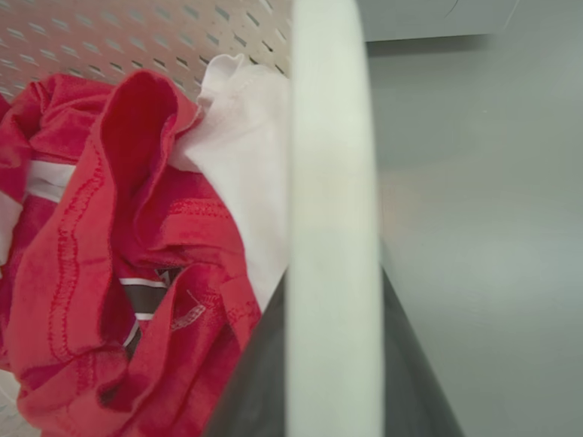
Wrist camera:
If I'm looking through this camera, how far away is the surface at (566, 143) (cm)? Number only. 22.1
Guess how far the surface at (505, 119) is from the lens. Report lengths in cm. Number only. 22.7
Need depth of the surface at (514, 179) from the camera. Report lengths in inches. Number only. 8.7
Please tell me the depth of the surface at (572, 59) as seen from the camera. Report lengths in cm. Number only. 22.5
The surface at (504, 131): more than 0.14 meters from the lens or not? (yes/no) Yes
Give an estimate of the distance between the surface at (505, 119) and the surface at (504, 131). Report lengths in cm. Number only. 0.8
